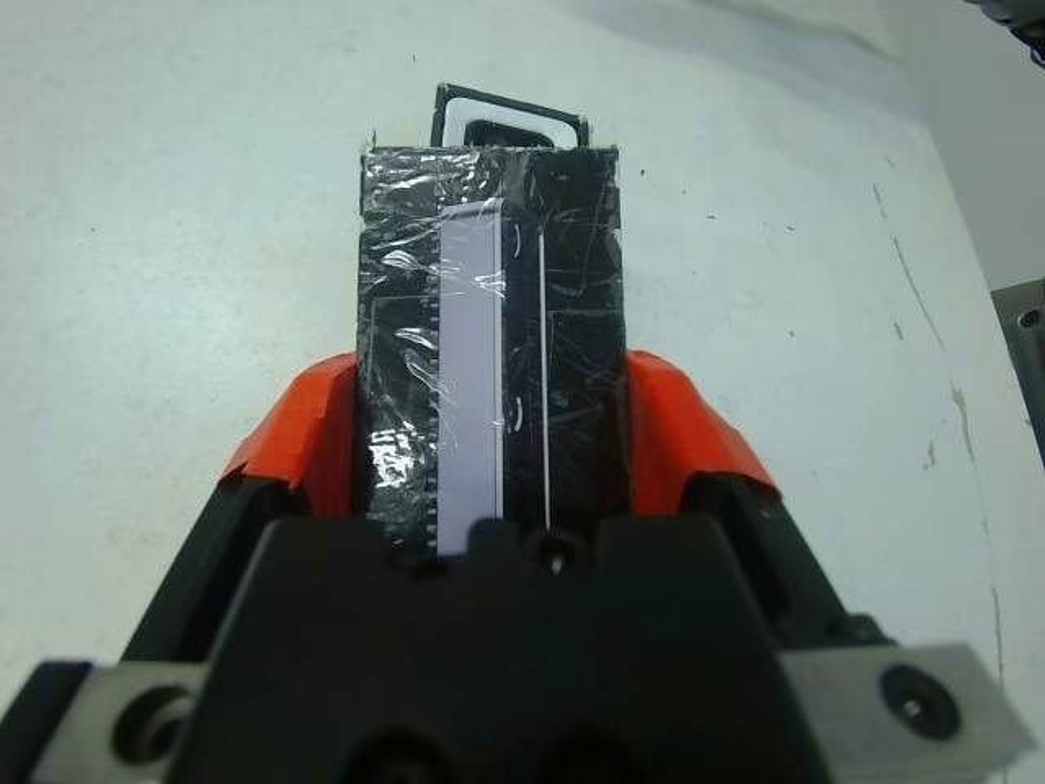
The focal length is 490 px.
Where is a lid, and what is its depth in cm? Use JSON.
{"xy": [492, 327], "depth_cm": 10.6}
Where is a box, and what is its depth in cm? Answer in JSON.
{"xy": [505, 120], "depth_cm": 16.8}
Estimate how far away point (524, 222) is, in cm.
11.1
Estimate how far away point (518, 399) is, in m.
0.103
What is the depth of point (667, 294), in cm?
17.5
